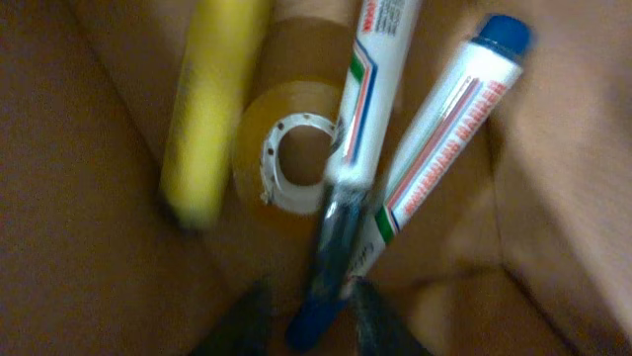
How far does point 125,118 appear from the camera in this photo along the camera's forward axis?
123 millimetres

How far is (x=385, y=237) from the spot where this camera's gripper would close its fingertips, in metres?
0.030

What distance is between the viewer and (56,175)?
9.0 cm

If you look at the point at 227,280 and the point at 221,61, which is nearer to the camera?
the point at 221,61

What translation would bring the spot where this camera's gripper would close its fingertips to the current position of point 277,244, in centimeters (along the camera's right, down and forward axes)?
(-1.6, -0.3, 5.4)

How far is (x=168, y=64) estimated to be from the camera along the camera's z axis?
4.67 inches

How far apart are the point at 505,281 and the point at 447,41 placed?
107mm

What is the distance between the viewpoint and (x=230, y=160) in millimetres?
119

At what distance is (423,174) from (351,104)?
3.0 centimetres

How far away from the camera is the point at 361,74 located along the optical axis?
0.087 meters

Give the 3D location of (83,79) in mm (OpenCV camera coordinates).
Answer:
(-79, -34, 109)

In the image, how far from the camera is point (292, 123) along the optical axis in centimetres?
11.5

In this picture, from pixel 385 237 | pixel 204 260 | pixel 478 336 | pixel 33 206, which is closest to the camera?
pixel 33 206

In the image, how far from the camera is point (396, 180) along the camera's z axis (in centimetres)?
9.9

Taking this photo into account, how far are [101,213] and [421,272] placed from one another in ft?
0.448

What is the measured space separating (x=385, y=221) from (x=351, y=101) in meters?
0.040

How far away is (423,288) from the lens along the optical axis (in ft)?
0.505

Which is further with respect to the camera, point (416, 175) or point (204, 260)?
point (204, 260)

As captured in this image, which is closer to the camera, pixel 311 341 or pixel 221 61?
pixel 221 61

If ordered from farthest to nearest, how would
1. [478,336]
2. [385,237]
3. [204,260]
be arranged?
[204,260] > [478,336] > [385,237]

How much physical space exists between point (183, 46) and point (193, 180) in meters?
0.049

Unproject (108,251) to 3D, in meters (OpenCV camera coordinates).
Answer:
(-0.064, 0.023, 0.099)

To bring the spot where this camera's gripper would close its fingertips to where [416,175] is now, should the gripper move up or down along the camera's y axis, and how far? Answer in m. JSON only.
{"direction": "up", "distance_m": 0.035}

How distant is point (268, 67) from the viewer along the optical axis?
0.118 metres

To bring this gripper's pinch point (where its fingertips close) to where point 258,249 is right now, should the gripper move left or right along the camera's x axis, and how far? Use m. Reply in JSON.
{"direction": "left", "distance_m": 0.026}

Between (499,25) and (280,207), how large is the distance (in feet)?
0.300

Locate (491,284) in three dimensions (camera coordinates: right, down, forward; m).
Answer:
(0.081, 0.049, 0.144)
